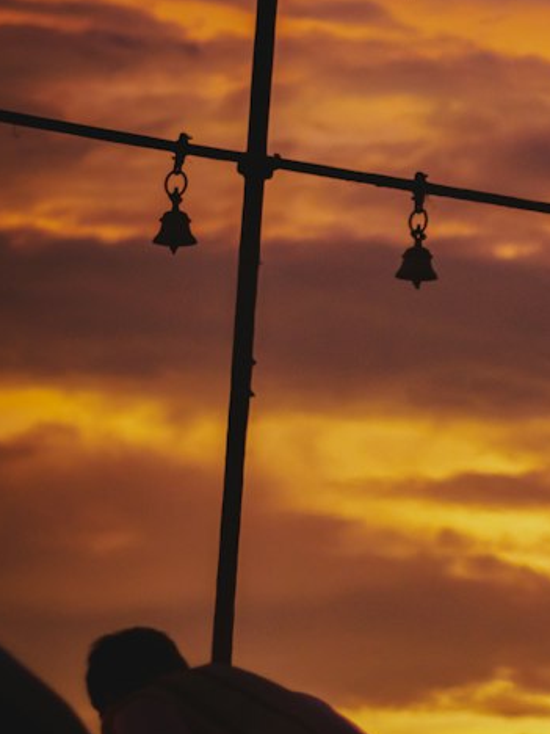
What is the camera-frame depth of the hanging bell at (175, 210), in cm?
1148.4
